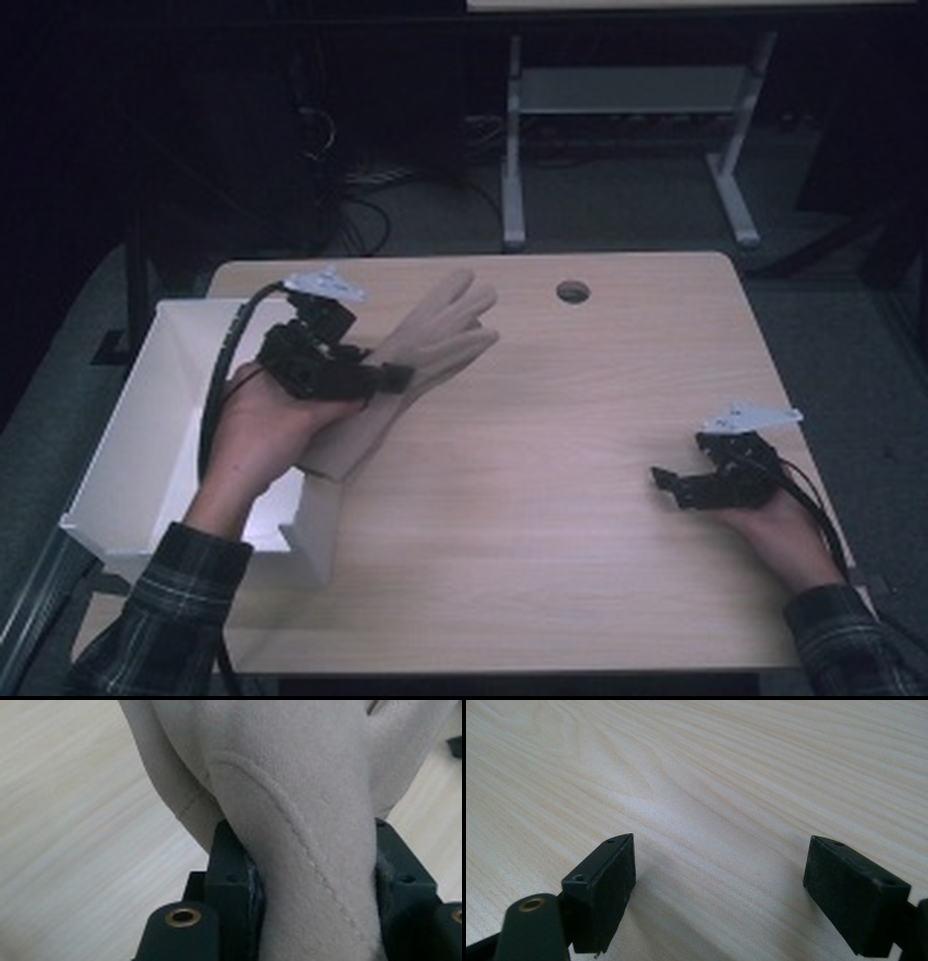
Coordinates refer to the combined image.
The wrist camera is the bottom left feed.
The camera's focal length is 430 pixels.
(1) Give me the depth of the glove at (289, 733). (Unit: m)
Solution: It's 0.086 meters away.
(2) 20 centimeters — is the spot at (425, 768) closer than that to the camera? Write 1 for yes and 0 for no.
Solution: 0
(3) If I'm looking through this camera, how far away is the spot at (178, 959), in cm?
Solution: Its depth is about 6.3 centimeters.
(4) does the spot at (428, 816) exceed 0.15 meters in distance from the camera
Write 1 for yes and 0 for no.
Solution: 1
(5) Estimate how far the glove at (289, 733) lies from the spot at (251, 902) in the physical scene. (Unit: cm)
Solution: My estimate is 3.5 centimeters.
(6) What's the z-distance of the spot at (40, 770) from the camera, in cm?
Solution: About 33.9 centimeters from the camera.
